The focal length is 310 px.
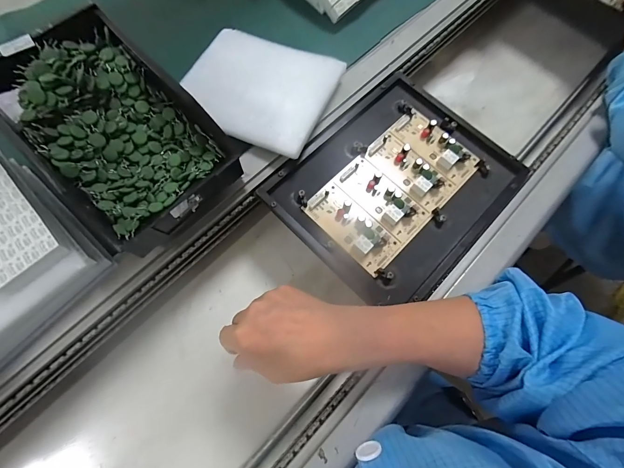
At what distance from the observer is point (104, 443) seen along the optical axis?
385 mm

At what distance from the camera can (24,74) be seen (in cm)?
30.6

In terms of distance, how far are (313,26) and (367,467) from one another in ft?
1.838

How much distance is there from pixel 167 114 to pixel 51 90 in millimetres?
104

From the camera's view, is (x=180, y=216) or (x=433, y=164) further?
(x=433, y=164)

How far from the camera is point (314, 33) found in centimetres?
48.0

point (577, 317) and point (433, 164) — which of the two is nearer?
point (577, 317)

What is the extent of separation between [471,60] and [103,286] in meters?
0.725

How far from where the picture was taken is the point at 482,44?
61.1 cm

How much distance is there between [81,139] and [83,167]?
0.032 metres

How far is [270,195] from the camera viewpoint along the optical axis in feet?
1.256

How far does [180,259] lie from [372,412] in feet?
0.887

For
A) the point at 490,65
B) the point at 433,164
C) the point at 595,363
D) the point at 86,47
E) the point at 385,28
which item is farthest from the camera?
the point at 490,65

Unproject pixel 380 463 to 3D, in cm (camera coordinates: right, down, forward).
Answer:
(5.0, 16.6, 22.2)

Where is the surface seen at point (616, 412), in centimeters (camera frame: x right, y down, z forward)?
(18.3, 10.7, 18.3)

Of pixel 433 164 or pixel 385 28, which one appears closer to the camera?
pixel 433 164

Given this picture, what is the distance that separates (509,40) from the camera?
620 mm

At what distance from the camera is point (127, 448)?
0.384 m

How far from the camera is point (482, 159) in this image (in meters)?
0.409

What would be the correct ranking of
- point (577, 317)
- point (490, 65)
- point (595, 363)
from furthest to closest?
point (490, 65)
point (577, 317)
point (595, 363)

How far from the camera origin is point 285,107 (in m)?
0.394

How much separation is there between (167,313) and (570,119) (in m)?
0.657

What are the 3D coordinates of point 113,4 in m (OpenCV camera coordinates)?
(-0.331, -0.383, 0.512)
